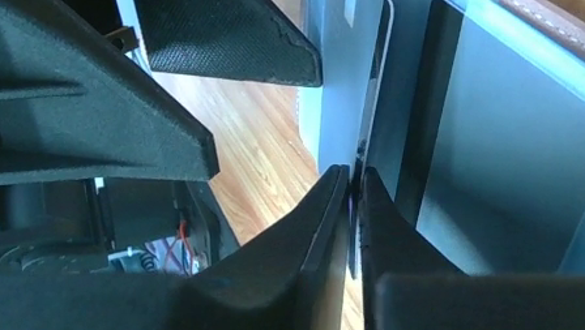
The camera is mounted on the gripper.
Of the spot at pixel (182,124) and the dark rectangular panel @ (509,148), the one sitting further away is the spot at pixel (182,124).
